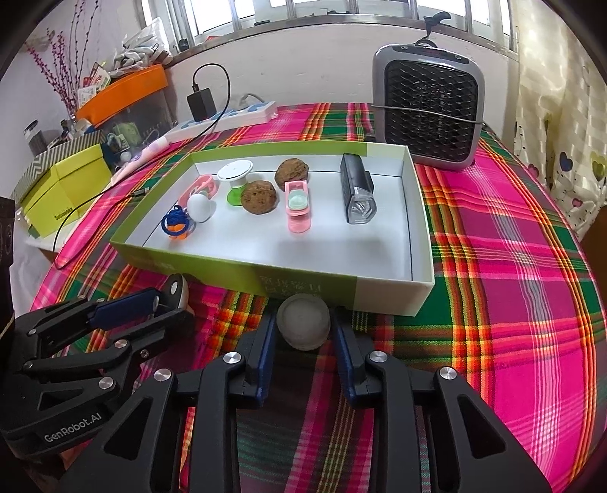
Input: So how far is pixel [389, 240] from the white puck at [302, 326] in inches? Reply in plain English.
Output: About 3.5 inches apart.
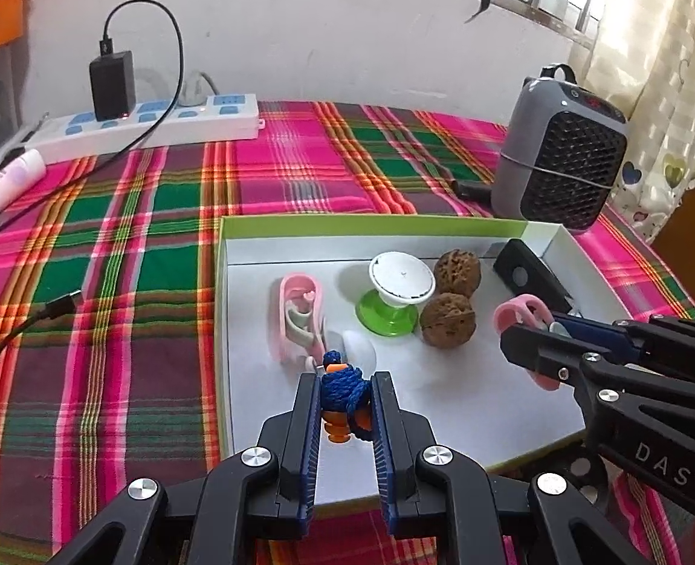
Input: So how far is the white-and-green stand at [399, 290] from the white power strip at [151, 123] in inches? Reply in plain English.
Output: About 11.2 inches apart.
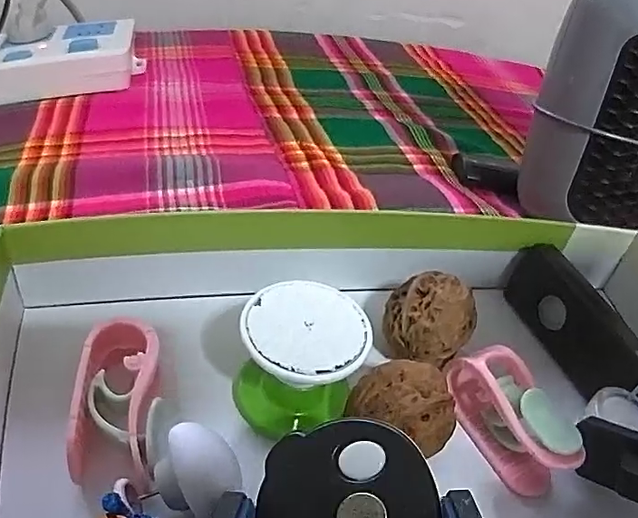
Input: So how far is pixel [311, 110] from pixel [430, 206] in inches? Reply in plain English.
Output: About 4.2 inches apart.
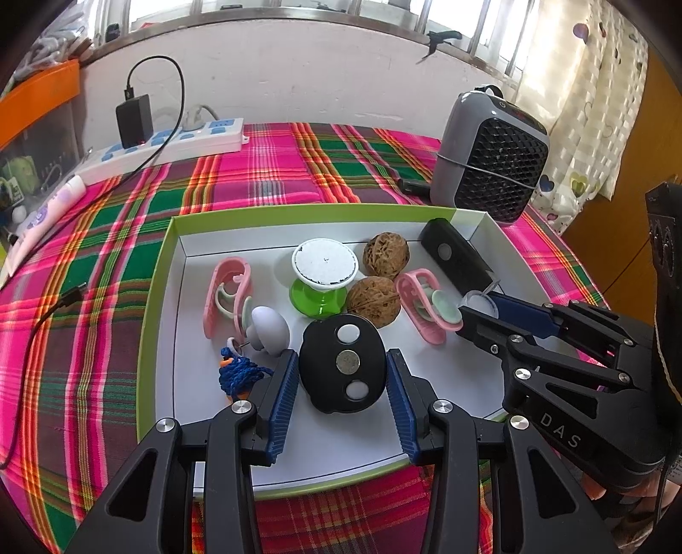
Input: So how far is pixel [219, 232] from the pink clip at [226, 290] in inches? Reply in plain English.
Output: About 1.7 inches apart.
